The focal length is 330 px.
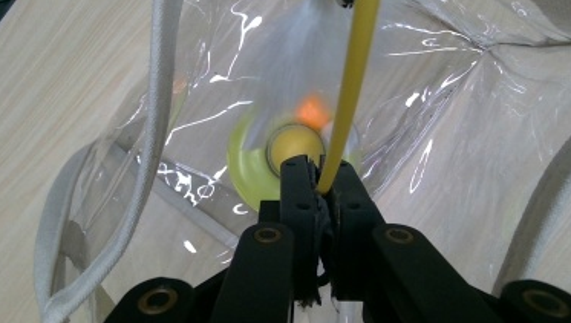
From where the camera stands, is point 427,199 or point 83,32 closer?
point 427,199

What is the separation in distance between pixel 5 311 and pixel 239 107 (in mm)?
261

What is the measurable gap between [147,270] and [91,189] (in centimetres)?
8.2

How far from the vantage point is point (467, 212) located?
25.5 centimetres

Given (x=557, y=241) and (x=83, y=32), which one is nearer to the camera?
(x=557, y=241)

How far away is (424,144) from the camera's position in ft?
0.848

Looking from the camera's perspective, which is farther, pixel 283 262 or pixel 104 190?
pixel 104 190

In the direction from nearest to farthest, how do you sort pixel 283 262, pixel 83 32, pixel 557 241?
pixel 283 262 → pixel 557 241 → pixel 83 32

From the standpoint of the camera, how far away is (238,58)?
26.9 cm

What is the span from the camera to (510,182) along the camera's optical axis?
0.254 meters

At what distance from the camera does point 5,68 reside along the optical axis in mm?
282

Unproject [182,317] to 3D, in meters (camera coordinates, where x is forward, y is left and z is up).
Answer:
(0.054, 0.017, -0.026)

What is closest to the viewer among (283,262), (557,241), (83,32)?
(283,262)

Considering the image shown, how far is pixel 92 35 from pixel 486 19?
31.8 cm

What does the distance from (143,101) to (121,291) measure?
6.18 inches

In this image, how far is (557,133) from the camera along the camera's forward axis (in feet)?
0.834

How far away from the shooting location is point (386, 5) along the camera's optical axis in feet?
0.863

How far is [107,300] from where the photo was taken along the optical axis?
0.269 meters

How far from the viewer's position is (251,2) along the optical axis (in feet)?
0.883

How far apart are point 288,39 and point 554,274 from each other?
0.901 feet

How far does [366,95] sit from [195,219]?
0.168 metres

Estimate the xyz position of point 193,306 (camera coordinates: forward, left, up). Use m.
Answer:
(0.058, 0.016, -0.025)

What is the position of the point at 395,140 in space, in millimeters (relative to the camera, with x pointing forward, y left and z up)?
(259, -86, 17)
